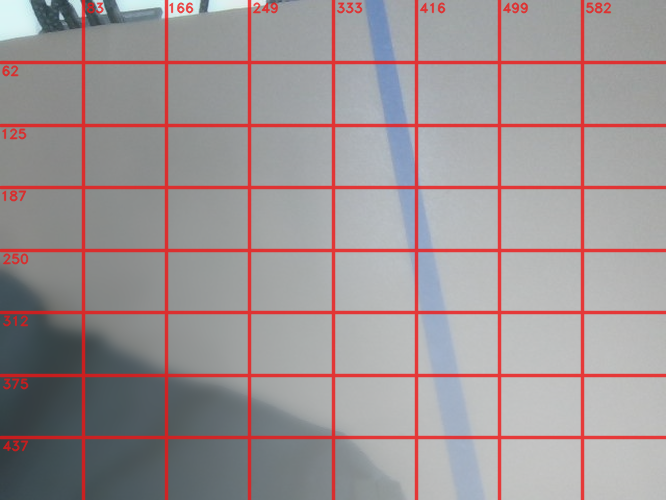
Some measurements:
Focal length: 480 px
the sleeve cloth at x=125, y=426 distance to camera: 7 in
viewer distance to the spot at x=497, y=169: 9 in
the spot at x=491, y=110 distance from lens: 9 in
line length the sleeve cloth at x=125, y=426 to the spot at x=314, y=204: 5 in
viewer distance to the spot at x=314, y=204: 9 in
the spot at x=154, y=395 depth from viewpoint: 7 in
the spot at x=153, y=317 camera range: 8 in
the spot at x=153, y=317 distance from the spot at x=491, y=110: 7 in
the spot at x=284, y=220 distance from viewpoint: 8 in
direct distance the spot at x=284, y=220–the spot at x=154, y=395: 3 in
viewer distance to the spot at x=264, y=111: 9 in
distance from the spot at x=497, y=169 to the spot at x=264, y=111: 4 in
